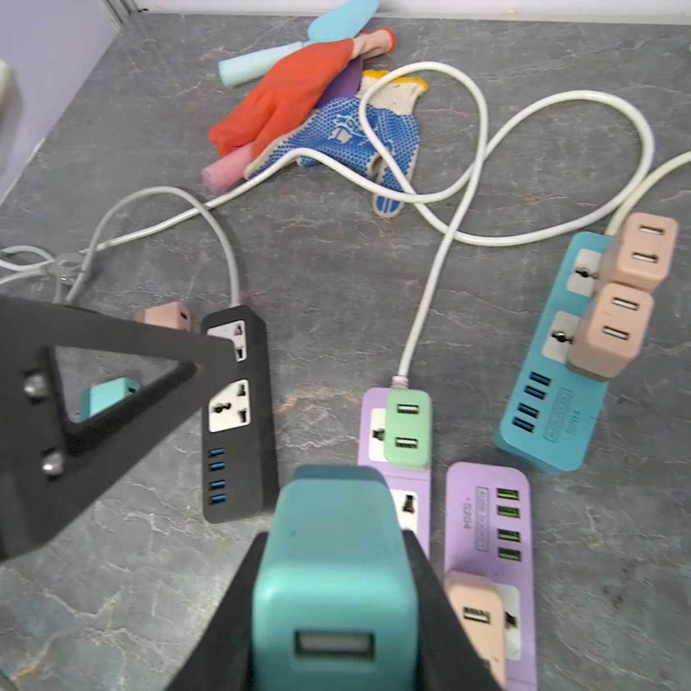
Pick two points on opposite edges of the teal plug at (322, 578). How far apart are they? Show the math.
Actual size ≈ 2.5 cm
Opposite edges: (257, 578), (413, 578)
Apparent size = 413 − 257 = 156 px
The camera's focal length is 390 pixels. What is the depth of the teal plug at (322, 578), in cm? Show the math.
Distance = focal length × actual size / apparent size = 390 × 2.5 / 156 = 6.2 cm
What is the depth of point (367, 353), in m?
0.326
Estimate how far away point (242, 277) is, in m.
0.386
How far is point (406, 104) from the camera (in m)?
0.395
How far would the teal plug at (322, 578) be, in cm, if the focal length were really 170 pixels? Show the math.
Distance = focal length × actual size / apparent size = 170 × 2.5 / 156 = 2.7 cm
